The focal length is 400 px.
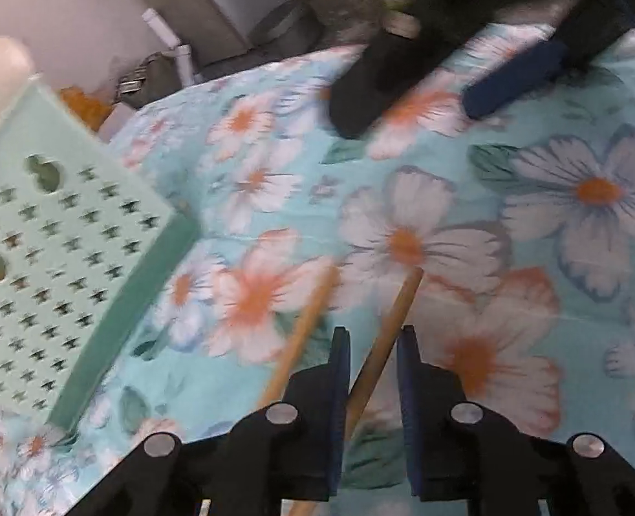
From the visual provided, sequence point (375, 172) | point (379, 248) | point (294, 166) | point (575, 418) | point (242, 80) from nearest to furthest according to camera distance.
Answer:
1. point (575, 418)
2. point (379, 248)
3. point (375, 172)
4. point (294, 166)
5. point (242, 80)

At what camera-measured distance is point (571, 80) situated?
0.456 feet

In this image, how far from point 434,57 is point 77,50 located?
90.76 inches

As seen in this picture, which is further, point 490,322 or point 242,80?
point 242,80

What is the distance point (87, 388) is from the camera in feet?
0.717

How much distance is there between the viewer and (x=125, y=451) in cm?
17.3

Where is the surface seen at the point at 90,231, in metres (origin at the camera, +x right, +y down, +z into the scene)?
(-0.129, -0.013, 0.198)

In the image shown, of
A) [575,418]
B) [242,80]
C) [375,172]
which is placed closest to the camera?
[575,418]

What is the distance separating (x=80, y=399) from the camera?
0.712 feet

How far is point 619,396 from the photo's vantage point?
7.9 centimetres

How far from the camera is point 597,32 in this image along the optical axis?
109 millimetres

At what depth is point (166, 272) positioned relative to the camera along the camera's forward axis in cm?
23.2

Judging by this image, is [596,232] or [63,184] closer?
[596,232]

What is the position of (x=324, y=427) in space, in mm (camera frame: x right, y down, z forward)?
(1, 35, 77)

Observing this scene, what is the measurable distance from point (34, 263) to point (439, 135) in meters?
0.221

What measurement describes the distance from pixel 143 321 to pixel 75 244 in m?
0.060

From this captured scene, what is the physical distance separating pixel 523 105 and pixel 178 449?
17.6cm

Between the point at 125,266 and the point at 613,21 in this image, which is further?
the point at 125,266

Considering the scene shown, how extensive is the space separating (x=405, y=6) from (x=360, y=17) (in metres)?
1.639

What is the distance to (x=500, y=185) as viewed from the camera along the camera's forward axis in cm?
13.6

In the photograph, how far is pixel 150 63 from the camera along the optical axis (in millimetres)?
1732

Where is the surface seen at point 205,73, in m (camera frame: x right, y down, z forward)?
(-0.660, -1.023, 2.017)

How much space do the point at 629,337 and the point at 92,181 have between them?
0.796 feet
